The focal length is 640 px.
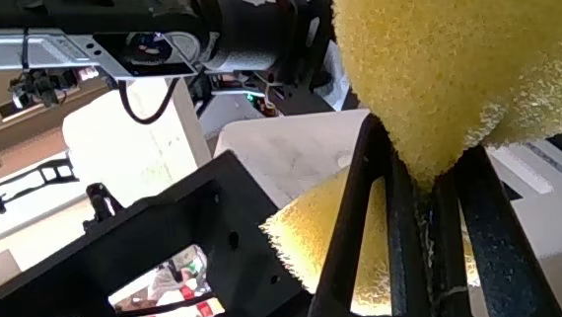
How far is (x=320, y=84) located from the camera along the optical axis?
652 mm

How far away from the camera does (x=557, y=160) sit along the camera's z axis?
0.425 meters

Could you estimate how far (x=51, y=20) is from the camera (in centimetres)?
51.6

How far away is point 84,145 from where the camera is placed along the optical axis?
5.860 ft

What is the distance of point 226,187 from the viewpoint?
12.29 inches

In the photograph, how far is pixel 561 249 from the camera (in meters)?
0.343

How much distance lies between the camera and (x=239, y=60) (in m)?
0.629

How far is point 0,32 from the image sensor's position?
0.505 meters

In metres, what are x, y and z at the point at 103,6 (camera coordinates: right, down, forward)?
(-0.144, -0.126, 0.539)

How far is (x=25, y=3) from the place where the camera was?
0.511 metres

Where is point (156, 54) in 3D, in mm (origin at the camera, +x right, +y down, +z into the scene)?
(-110, -94, 583)

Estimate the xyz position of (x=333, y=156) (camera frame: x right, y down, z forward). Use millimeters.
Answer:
(29, -2, 346)
